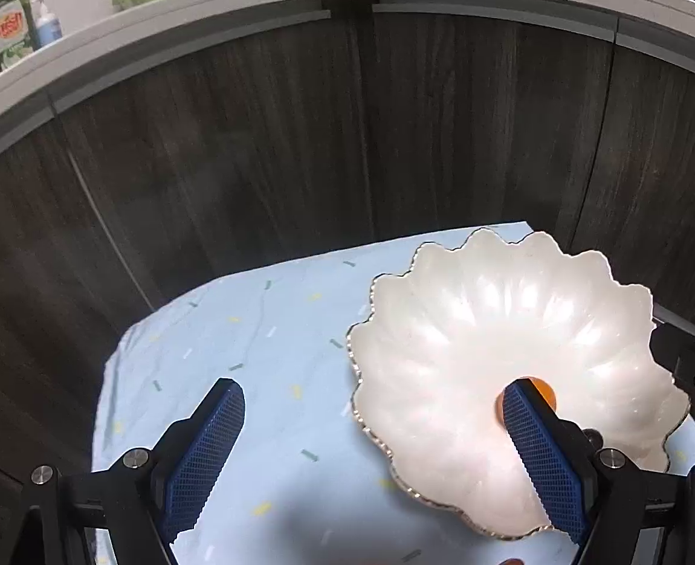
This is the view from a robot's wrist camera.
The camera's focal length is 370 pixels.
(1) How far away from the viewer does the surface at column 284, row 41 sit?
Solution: About 425mm.
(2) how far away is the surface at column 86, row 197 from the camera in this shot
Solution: About 338mm.
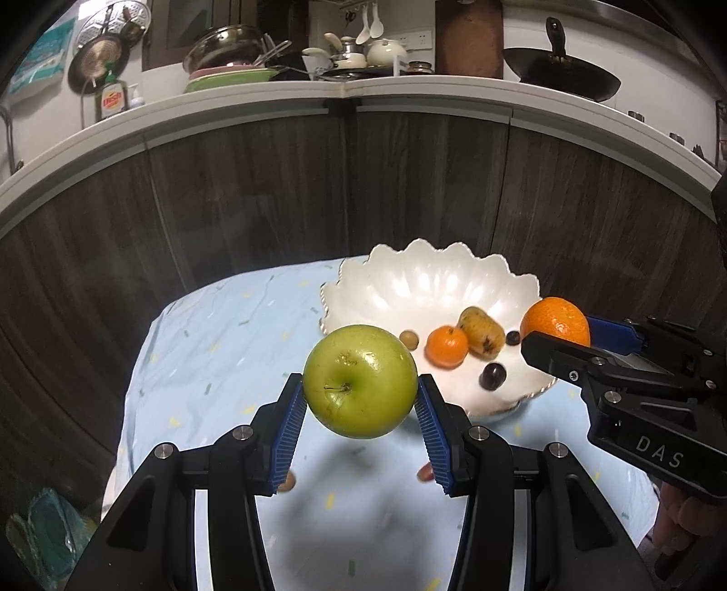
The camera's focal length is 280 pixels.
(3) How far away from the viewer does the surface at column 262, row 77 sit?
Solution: About 573mm.
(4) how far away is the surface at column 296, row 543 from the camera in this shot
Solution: About 160mm.
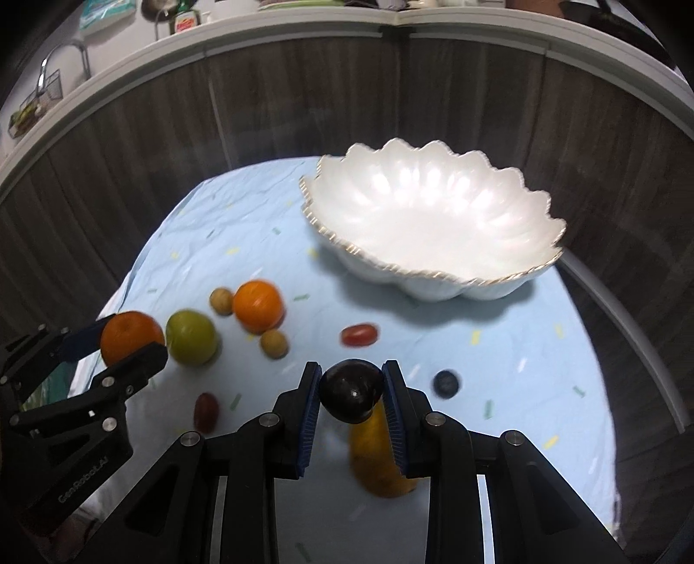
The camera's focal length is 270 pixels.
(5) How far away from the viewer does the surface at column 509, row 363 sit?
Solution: About 189mm.
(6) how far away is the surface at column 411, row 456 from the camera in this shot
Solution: About 63mm.
